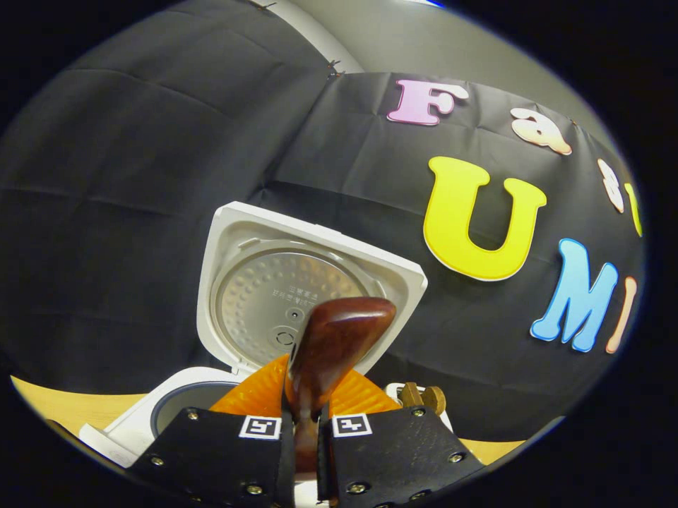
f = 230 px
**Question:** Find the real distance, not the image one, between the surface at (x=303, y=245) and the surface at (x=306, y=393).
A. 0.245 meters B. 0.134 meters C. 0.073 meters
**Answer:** B.

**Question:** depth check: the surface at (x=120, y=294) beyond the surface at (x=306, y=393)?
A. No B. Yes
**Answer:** B.

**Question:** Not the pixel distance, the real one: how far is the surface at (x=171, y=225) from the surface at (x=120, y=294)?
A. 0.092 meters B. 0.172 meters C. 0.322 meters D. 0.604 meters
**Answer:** C.

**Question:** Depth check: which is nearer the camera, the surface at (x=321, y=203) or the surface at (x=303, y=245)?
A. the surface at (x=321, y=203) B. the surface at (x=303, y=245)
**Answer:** B.

